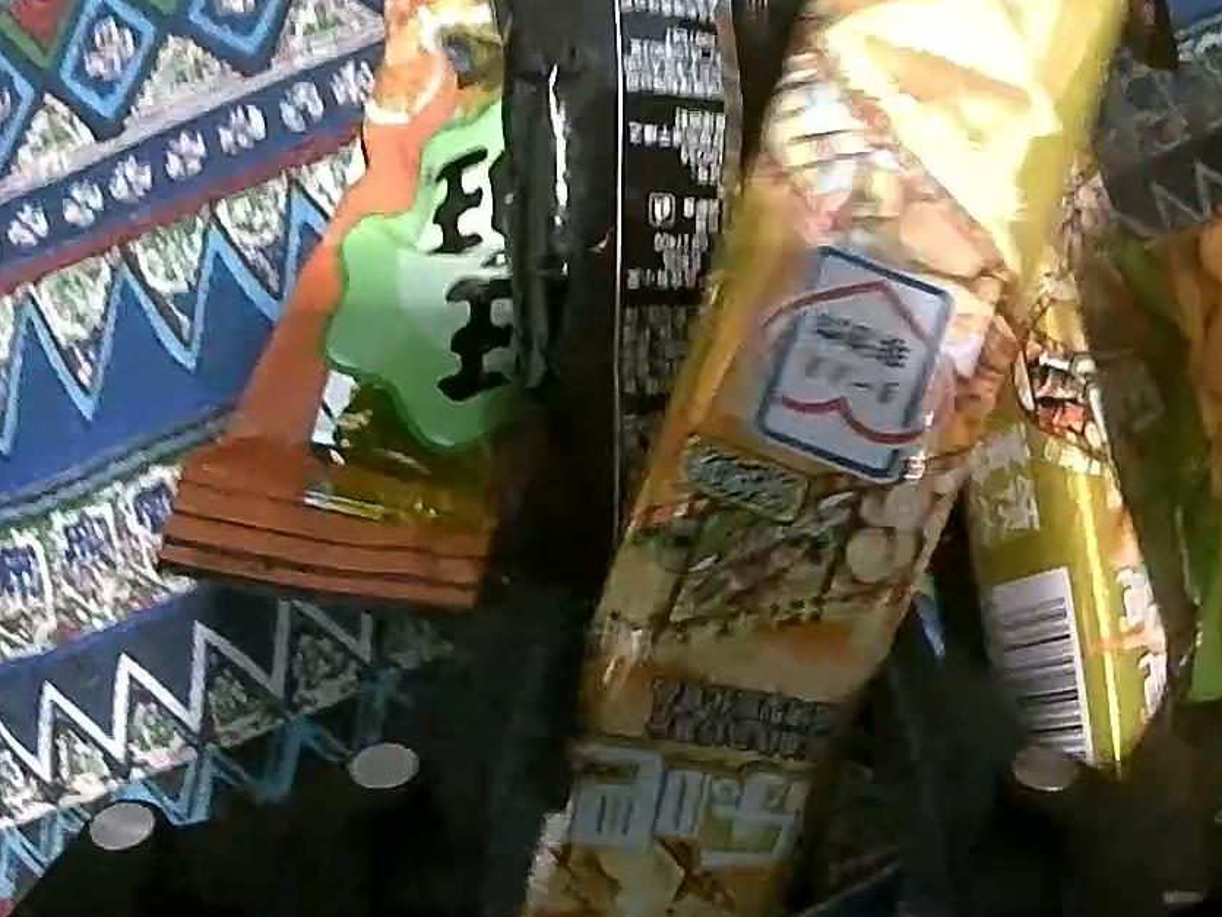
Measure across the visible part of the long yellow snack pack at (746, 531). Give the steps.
True size: about 3.3 cm
Endpoints: (641, 491), (910, 594)
Apparent size = sqrt((910 - 641)^2 + (594 - 491)^2) = 288 px
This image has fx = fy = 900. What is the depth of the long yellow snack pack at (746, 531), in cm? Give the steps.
Depth = focal length * true size / apparent size = 900 * 3.3 / 288 = 10.3 cm
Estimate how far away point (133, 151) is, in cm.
16.8
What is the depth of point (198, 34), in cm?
17.8
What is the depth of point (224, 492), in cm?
12.4
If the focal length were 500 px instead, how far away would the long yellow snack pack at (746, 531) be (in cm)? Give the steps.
Depth = focal length * true size / apparent size = 500 * 3.3 / 288 = 5.7 cm
